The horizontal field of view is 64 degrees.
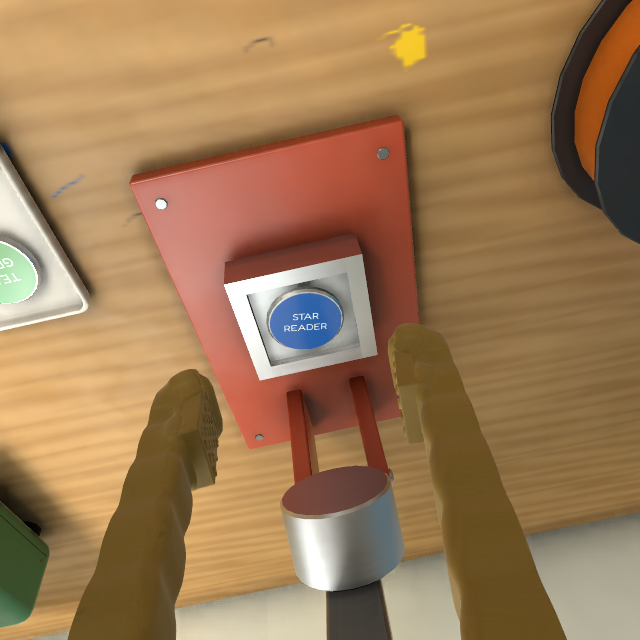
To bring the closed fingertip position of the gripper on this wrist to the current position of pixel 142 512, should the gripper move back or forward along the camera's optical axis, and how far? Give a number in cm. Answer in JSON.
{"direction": "back", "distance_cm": 6.8}

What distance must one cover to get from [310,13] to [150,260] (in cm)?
16.5

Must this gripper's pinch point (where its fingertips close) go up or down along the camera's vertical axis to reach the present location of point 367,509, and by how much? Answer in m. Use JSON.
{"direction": "down", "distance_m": 0.058}

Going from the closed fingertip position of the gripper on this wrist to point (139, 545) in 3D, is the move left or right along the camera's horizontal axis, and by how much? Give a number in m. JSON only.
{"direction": "left", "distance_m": 0.028}

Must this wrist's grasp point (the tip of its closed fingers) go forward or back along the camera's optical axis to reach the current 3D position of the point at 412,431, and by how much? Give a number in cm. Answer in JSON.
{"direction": "back", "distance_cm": 3.5}

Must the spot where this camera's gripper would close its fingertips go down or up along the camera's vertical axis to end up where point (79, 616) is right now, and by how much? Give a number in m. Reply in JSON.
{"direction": "down", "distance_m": 0.025}

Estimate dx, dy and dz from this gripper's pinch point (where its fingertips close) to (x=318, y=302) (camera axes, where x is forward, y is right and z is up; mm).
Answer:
(135, 4, 32)

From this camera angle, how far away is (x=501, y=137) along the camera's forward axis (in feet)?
0.97

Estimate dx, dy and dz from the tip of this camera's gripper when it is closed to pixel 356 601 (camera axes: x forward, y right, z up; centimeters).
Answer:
(3.5, 2.0, -9.2)

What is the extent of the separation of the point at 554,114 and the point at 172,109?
20.8 cm

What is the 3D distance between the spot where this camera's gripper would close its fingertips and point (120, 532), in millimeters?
82

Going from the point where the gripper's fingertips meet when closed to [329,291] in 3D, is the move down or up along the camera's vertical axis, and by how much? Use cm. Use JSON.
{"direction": "up", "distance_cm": 3.8}

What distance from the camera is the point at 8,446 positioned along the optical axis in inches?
15.95

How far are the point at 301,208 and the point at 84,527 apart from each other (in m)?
0.39

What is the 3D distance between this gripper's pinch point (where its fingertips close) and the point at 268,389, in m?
0.22

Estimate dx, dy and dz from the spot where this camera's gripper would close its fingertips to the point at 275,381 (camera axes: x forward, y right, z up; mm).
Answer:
(207, -27, -24)

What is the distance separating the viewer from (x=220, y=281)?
0.32 m

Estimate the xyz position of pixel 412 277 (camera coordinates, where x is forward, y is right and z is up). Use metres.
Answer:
(0.334, 0.060, 0.028)

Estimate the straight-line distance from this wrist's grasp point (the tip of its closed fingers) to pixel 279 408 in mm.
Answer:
232

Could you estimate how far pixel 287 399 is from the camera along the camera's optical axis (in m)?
0.38
